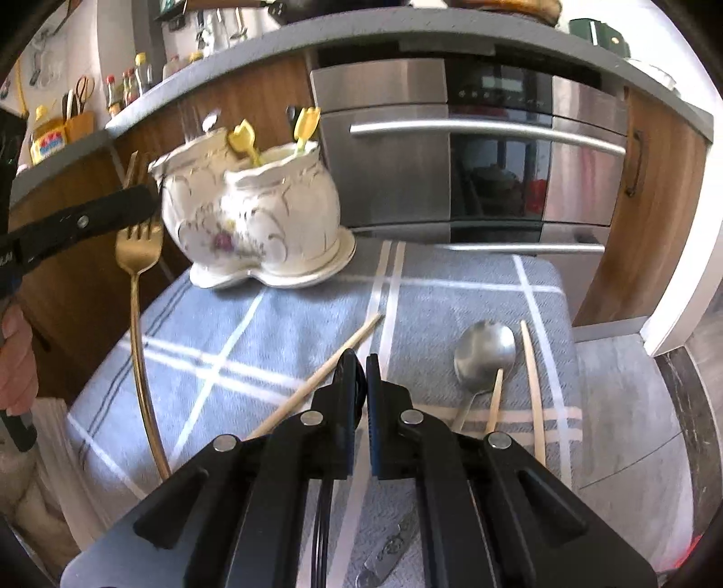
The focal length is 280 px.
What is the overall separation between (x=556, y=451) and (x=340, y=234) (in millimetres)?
248

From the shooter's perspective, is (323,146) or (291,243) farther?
(323,146)

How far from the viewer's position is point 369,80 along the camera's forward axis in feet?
1.052

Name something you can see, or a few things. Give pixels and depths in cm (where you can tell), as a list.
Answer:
- ceramic holder [253,213]: 18.8 cm
- table [280,326]: 22.3 cm
- gold fork [138,253]: 10.9 cm
- black utensil [322,520]
- silver spoon [484,353]: 15.8 cm
- knife [389,552]

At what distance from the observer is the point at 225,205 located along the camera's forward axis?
0.199m

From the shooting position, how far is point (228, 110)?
13.86 inches

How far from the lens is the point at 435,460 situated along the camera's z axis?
0.060 m

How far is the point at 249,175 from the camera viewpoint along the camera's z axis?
0.172 metres

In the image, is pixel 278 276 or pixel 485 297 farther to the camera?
pixel 278 276

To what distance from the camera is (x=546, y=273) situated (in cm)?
21.8

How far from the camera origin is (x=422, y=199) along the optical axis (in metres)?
0.449

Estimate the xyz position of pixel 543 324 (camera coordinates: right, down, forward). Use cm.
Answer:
(14.3, 2.1, 17.8)

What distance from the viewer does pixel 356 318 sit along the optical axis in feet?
0.712

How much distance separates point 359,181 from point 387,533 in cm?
45.9

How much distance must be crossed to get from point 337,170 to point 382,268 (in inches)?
10.07

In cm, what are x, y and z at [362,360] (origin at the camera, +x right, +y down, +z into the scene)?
(0.3, 4.4, 18.7)

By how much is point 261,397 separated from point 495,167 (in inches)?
18.32

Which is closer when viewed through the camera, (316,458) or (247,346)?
(316,458)
